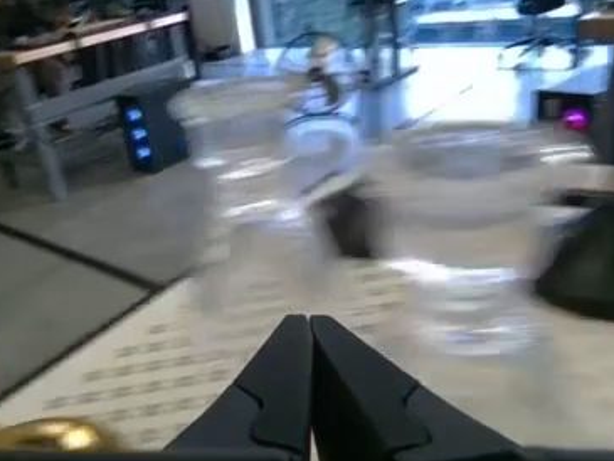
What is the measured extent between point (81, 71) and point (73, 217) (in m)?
1.133

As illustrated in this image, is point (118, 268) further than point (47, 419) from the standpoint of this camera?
Yes

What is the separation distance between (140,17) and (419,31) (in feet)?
7.378

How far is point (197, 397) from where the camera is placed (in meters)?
0.183

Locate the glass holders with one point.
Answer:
(470, 244)

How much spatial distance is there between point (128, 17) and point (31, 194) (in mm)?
1390

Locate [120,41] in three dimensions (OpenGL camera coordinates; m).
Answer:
(-1.298, 1.311, -3.710)

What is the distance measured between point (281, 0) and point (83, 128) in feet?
7.723

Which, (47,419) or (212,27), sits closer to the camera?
(47,419)

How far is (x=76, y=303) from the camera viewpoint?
216.8 centimetres

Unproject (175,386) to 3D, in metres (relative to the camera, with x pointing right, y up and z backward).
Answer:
(-0.047, -0.056, -0.189)

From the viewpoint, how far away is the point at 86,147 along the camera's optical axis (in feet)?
12.708

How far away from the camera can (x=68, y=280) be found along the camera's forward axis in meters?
2.356

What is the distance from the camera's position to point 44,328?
79.51 inches

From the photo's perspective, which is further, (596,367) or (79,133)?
(79,133)

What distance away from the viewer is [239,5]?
201.62 inches

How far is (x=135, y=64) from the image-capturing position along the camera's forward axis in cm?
381.3

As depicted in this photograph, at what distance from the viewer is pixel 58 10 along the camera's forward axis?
3523 mm
